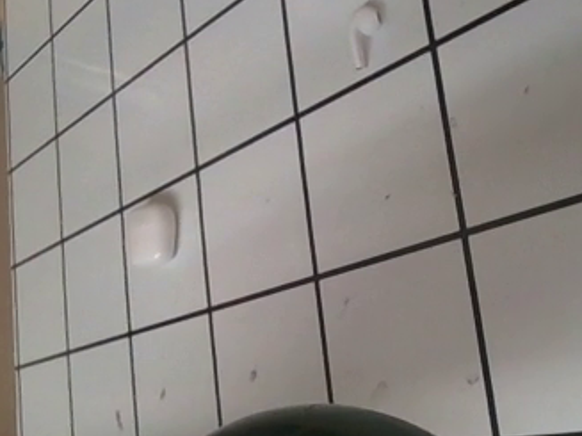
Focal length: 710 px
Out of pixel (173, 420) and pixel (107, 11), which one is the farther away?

pixel (107, 11)

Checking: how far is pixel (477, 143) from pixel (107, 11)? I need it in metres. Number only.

0.394

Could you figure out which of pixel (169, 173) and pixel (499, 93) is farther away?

pixel (169, 173)

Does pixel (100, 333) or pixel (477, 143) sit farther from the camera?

pixel (100, 333)

